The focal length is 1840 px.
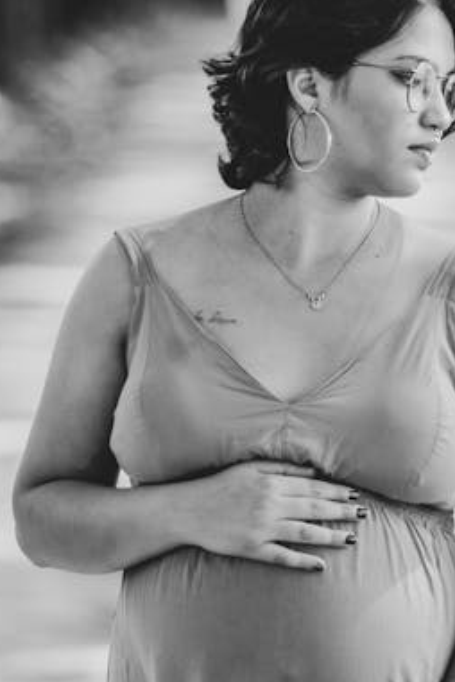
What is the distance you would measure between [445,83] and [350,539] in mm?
610

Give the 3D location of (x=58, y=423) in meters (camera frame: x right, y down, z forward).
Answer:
(-0.23, 0.11, 2.52)

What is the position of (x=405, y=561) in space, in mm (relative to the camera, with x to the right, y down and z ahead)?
(233, 288, 2393)

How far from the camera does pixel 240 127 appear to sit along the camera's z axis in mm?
2558

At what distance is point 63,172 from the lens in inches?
657

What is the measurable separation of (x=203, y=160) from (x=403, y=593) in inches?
573

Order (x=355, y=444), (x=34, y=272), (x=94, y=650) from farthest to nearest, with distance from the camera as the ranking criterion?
(x=34, y=272)
(x=94, y=650)
(x=355, y=444)

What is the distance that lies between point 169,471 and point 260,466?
15 centimetres

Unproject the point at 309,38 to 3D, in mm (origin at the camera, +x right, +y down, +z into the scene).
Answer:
(106, -393, 2412)

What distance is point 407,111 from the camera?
7.85 feet

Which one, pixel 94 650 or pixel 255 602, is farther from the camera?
pixel 94 650

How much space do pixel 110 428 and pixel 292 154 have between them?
45cm

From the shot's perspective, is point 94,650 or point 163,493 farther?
point 94,650

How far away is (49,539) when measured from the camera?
252cm

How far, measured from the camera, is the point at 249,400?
2354 millimetres

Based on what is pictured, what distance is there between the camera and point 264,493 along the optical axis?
2309 millimetres

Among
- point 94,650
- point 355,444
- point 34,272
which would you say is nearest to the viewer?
point 355,444

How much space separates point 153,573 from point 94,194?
12633mm

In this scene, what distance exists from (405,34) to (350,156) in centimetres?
17

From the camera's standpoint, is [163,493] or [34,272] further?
[34,272]

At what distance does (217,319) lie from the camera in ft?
7.88

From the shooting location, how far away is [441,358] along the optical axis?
2.36 metres

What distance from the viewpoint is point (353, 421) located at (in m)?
2.33
